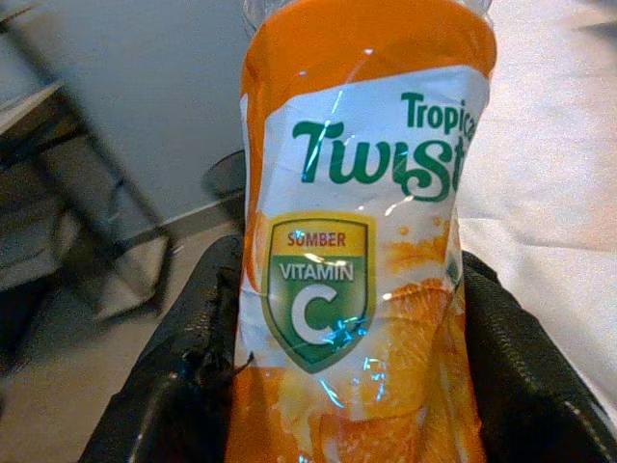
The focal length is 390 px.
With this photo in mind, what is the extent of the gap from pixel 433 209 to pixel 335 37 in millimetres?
31

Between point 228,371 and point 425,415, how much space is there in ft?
0.102

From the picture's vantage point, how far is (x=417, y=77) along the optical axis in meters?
0.060

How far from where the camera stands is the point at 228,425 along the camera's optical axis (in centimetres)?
6.2

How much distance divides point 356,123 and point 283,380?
0.134 feet

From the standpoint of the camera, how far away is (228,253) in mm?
80

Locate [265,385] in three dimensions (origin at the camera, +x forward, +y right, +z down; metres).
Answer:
(0.061, -0.007, 0.024)

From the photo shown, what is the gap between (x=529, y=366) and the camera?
2.27 inches

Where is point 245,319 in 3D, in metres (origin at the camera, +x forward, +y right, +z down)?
(0.064, -0.010, 0.015)

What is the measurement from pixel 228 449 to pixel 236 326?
19mm

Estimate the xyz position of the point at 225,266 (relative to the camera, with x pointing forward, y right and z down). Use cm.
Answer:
(7.5, -1.6, 0.7)

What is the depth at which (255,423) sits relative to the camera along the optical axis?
0.199ft

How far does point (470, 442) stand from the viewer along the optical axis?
6.2cm

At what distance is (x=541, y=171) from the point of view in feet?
0.912

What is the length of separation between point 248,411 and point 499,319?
0.044m

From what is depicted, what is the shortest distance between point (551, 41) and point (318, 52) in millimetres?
490

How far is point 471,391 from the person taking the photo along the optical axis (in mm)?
65

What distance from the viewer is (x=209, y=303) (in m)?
0.066
